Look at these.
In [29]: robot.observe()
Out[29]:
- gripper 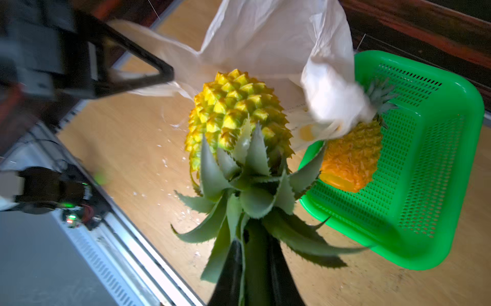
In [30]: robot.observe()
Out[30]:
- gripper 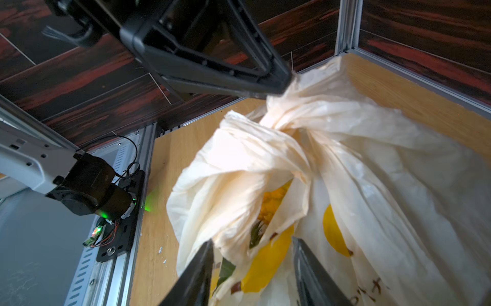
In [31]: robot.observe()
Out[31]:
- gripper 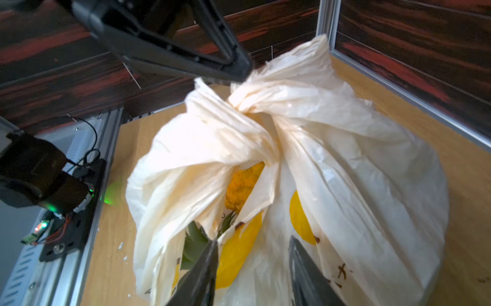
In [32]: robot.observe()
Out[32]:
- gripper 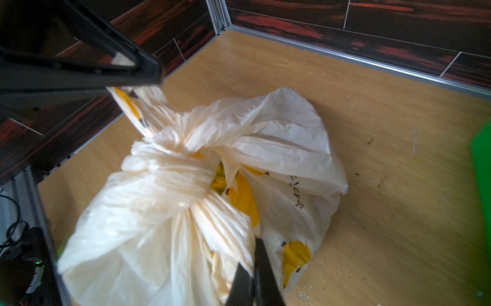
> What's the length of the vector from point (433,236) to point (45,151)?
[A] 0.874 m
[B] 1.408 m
[A] 0.874 m
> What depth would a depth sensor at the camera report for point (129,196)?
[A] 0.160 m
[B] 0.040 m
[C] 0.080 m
[C] 0.080 m
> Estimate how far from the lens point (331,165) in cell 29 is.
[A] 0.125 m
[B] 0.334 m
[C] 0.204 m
[B] 0.334 m
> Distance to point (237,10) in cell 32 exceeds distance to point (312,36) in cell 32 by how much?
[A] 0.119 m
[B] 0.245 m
[A] 0.119 m
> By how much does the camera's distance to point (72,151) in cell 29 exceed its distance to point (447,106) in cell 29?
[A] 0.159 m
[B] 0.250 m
[A] 0.159 m
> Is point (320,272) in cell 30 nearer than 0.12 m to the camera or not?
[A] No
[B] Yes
[B] Yes
